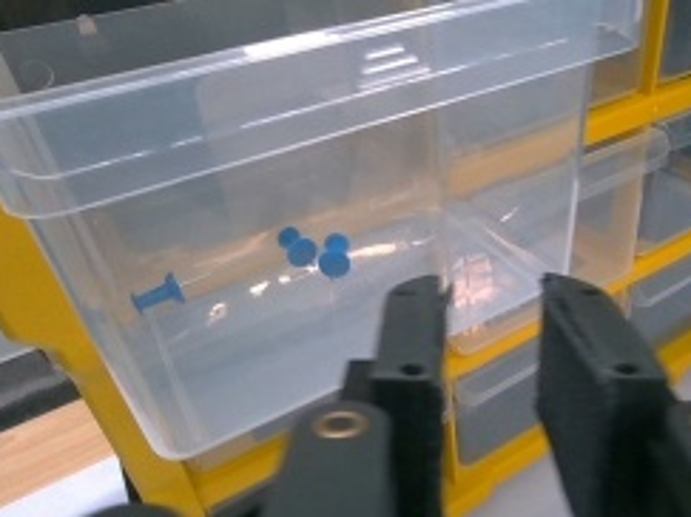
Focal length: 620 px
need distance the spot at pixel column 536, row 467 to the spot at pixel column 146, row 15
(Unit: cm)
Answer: Somewhere around 31.9 cm.
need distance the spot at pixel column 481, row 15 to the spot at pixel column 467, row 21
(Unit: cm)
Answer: Somewhere around 0.3 cm.
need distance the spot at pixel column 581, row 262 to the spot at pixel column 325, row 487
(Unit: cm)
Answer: Somewhere around 26.7 cm.
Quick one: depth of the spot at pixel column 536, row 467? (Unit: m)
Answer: About 0.359 m.
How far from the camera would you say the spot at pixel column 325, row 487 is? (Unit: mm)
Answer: Looks like 61 mm.
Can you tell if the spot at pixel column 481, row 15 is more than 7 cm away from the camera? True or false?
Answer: True.
